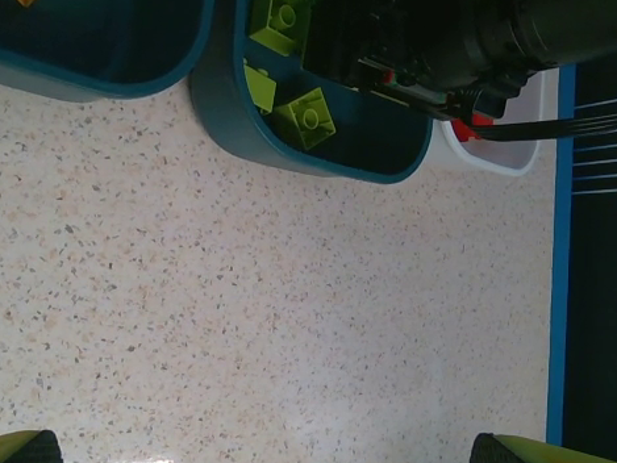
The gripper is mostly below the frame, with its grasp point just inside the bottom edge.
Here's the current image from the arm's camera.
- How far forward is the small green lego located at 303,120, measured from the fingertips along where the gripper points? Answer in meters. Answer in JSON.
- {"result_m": 0.268}
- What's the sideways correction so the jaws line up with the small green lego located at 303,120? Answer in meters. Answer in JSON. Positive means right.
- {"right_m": 0.023}
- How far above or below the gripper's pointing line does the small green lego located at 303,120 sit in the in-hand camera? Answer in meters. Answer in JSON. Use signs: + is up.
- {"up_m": 0.010}
